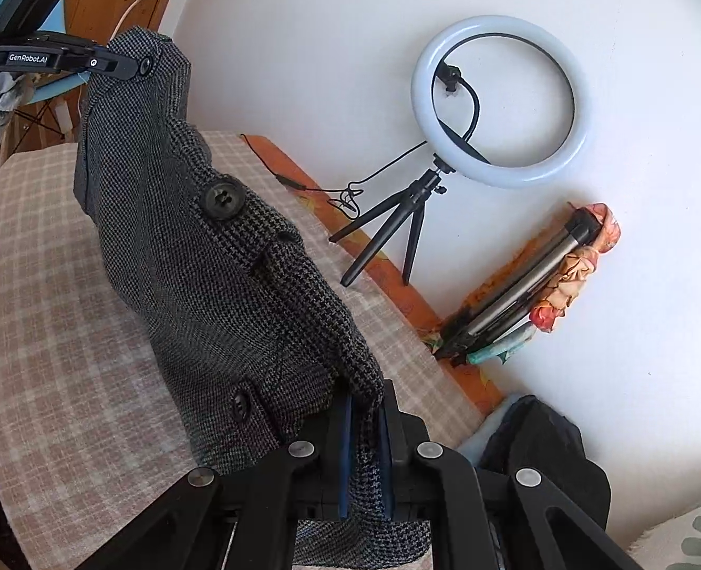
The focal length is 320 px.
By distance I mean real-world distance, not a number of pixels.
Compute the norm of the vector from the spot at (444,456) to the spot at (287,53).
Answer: About 85.1 centimeters.
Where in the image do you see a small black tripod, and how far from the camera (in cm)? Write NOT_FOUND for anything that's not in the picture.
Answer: (412,199), 44.1 centimeters
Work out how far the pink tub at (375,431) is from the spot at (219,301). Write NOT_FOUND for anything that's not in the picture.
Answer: NOT_FOUND
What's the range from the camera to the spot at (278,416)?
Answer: About 11.4 centimeters.
